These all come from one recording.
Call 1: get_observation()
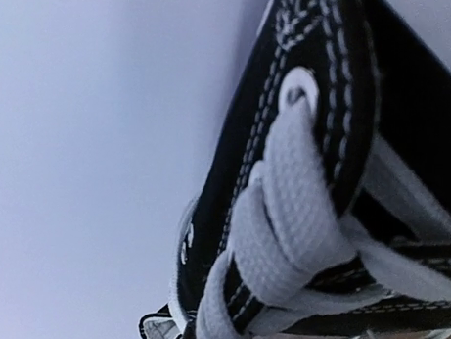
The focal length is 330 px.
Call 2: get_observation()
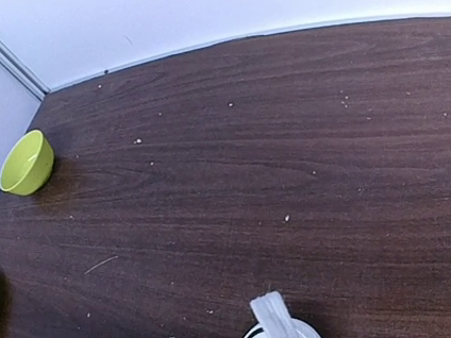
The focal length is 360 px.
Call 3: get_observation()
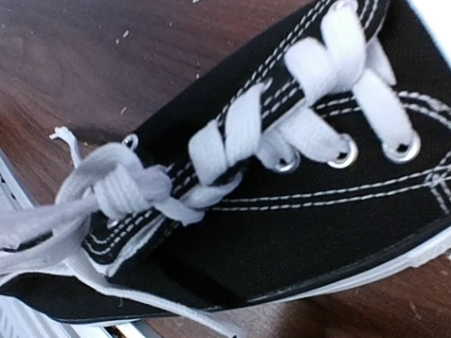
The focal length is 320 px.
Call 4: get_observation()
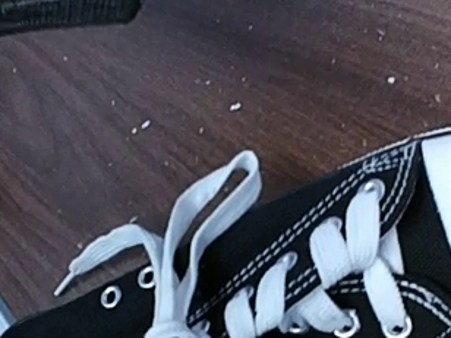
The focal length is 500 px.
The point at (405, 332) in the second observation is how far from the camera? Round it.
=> 0.23m
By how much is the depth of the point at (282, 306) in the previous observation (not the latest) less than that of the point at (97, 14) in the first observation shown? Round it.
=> 0.03m
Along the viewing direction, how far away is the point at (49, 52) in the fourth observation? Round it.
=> 0.33m
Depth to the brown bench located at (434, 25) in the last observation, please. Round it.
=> 0.20m
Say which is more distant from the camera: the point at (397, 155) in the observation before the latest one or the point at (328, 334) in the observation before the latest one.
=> the point at (328, 334) in the observation before the latest one
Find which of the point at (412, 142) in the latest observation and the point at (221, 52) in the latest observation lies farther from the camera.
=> the point at (221, 52) in the latest observation
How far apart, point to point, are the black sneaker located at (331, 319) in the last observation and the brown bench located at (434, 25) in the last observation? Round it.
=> 0.14m
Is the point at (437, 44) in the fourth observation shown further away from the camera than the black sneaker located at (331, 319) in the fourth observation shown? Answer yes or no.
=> yes
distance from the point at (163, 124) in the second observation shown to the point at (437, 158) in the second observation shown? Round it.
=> 0.34m
